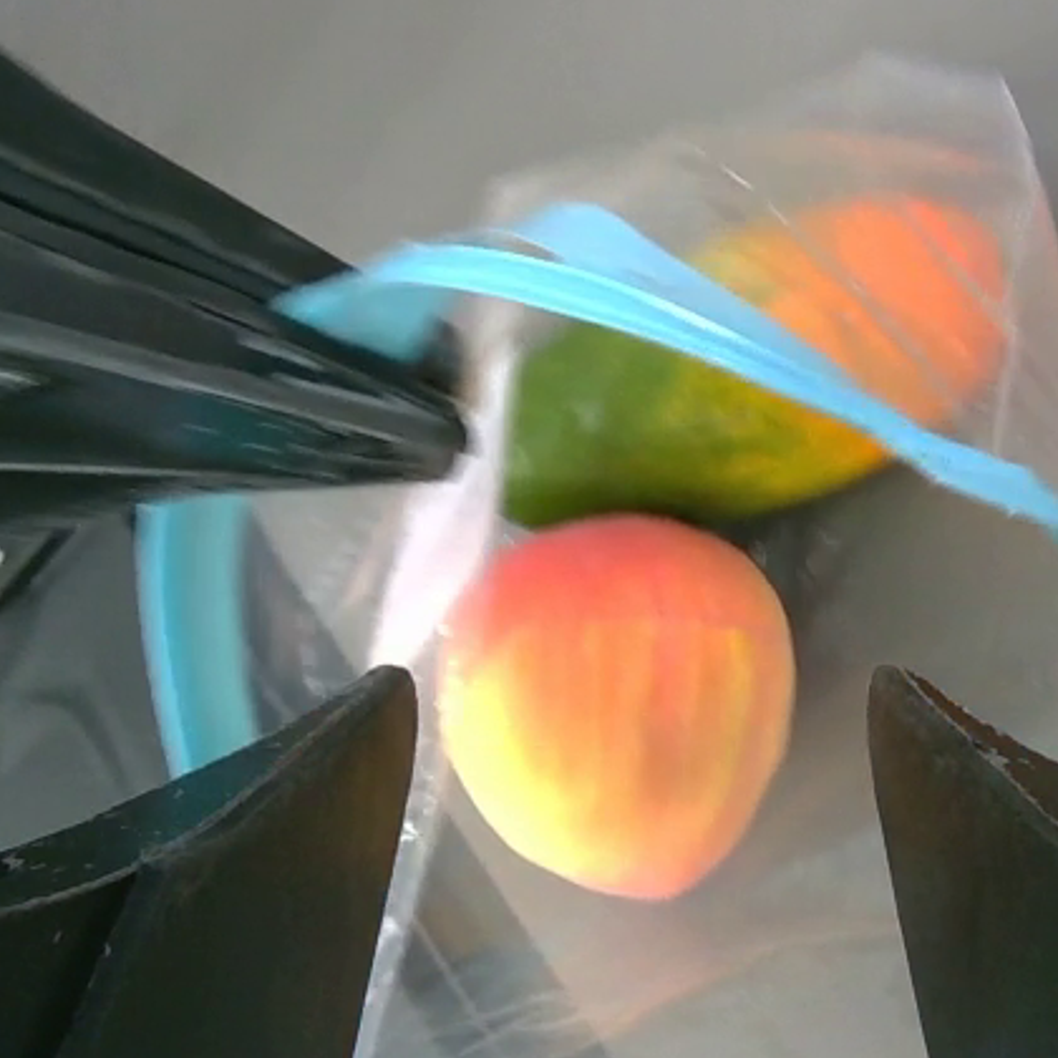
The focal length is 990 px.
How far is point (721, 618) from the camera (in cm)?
18.7
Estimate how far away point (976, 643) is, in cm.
23.0
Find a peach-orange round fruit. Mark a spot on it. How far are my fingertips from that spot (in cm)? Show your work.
Where the fingertips would meet: pixel (640, 687), depth ≈ 14.9 cm
Peach-orange round fruit: pixel (618, 656), depth ≈ 18.1 cm
Ahead = object depth - fingertip depth = 18.1 - 14.9 = 3.2 cm
Right of the fingertips ≈ -0.5 cm
Down from the fingertips ≈ -0.1 cm
Straight-line distance = sqrt(ahead^2 + right^2 + down^2) = sqrt(3.2^2 + (-0.5)^2 + (-0.1)^2) = 3.2 cm
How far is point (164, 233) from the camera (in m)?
0.076
